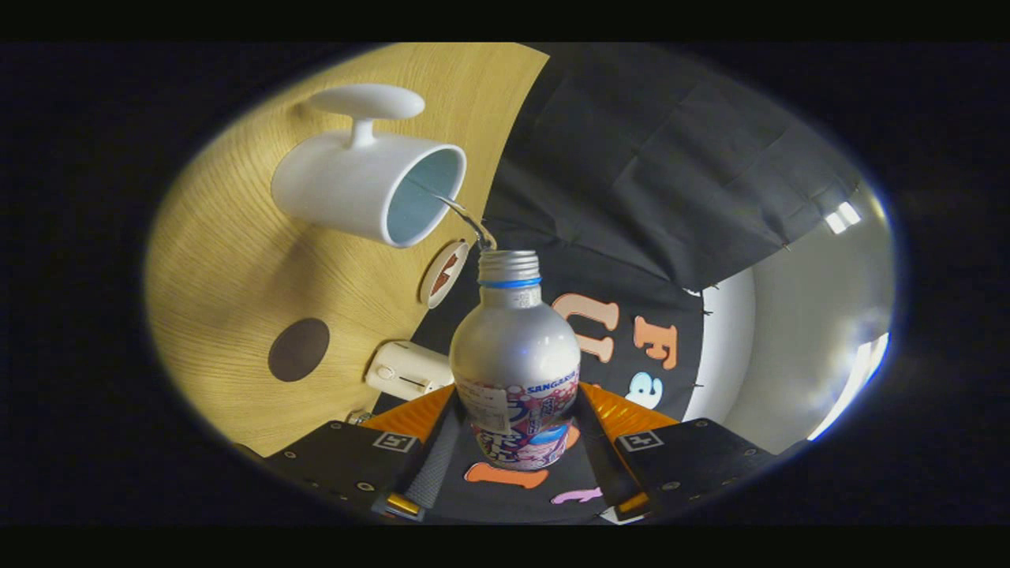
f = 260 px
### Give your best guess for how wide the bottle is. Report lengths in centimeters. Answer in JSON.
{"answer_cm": 6.0}

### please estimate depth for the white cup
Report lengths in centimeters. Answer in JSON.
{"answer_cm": 9.0}

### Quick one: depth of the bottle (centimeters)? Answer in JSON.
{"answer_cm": 10.3}

